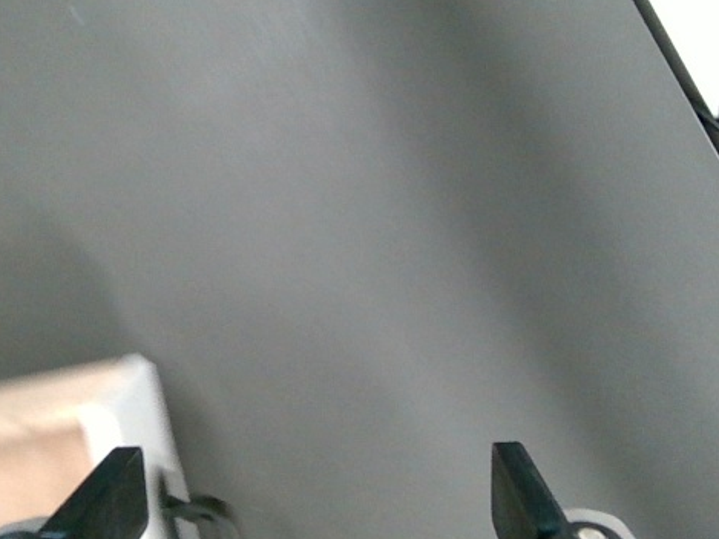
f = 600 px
**How far is point column 569, row 434 from where the picture was taken in millimeters? Number only.**
490

**In this picture, how far from the camera is point column 140, row 222 in millimeters? Number only.**
443

**please estimate depth for point column 408, row 5
[millimeters] Number only.**
432

**What distance separates point column 448, row 348 from the camera in millimeters? Number only.**
473

**How far does the camera sit from point column 433, row 450 in millimeters? Number only.**
485

**Length of the straight line joining point column 548, row 20 and point column 364, row 199 in millimeters? Number only.**
192

**I'm checking: point column 548, row 20 further than 600 millimeters from the camera?**
no

